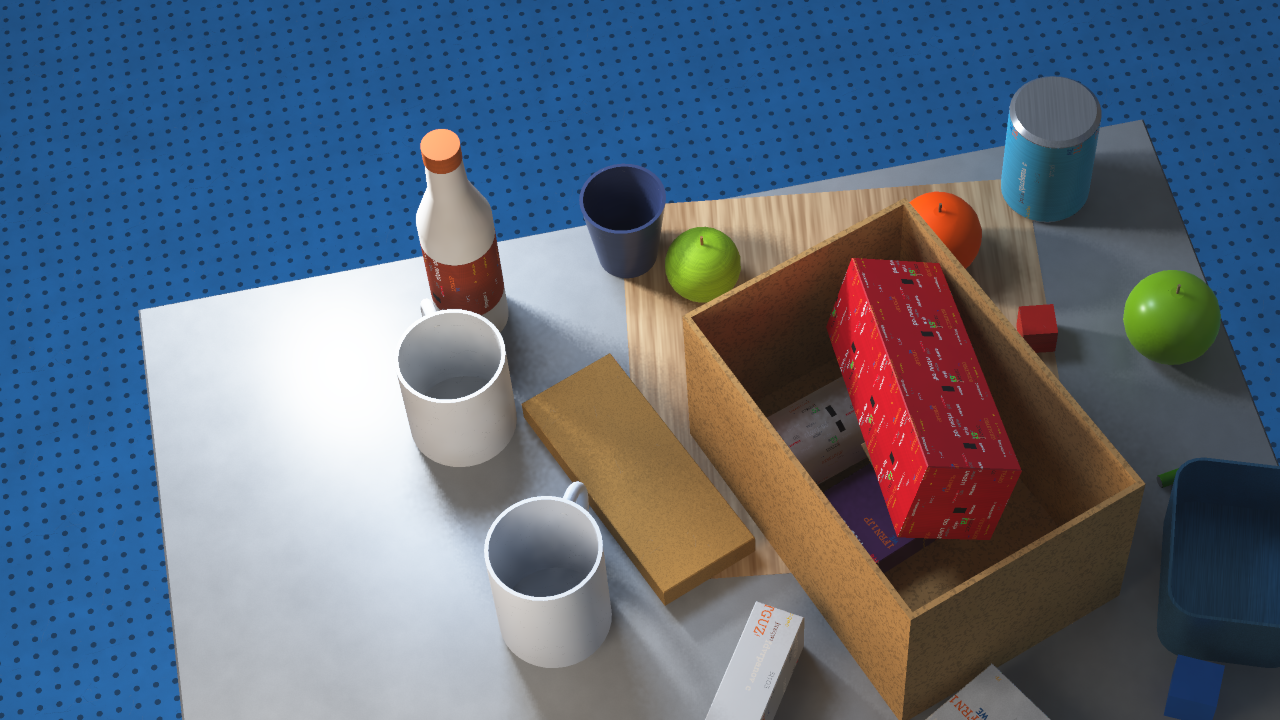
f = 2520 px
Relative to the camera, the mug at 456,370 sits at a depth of 2.05 meters.
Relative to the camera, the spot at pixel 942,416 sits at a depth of 1.78 meters.
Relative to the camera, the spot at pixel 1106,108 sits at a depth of 3.12 meters.
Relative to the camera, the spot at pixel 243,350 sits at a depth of 2.09 meters.
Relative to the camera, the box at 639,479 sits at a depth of 1.98 meters.
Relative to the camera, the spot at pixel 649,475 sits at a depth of 1.98 meters.
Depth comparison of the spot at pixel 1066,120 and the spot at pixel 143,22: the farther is the spot at pixel 143,22.
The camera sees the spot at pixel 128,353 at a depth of 3.00 meters.
